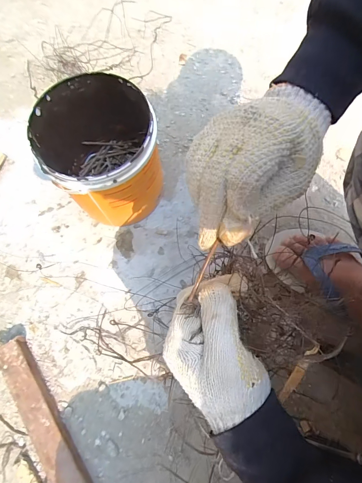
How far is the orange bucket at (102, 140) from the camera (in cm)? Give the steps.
Endpoints: (102, 72), (102, 224)
Physical span ≈ 21.9 cm
Span in pixels = 224 − 72 = 152 px
Focal length ≈ 310 px
Distance from the camera = focal length × physical span / span in pixels = 310 × 21.9 / 152 = 44.7 cm
